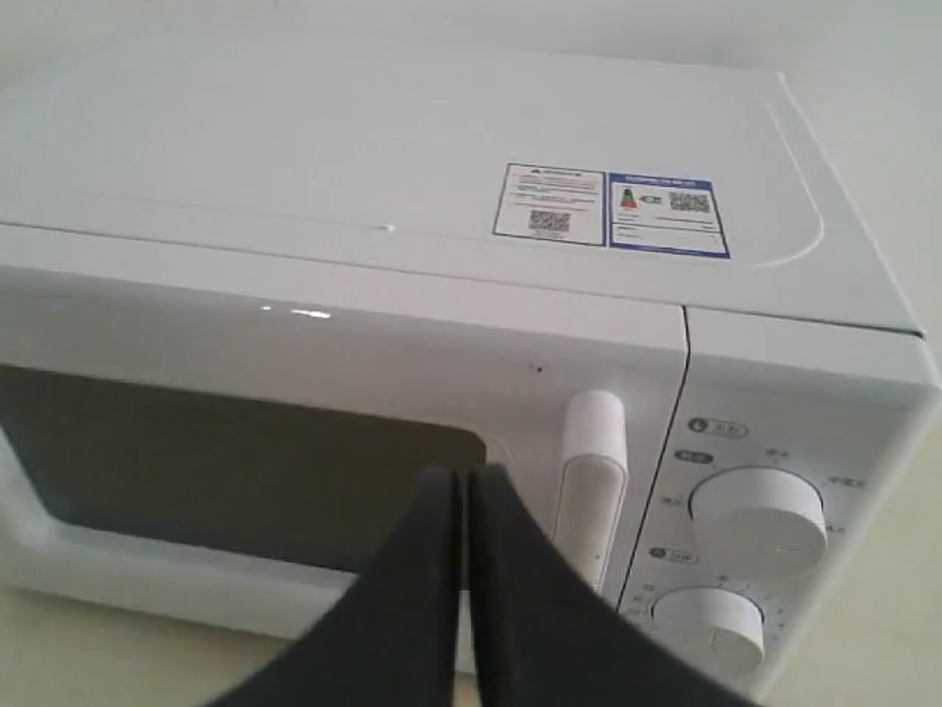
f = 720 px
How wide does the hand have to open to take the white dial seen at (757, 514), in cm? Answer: That'd be about 4.3 centimetres.
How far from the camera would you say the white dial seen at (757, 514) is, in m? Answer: Estimated at 0.251 metres.
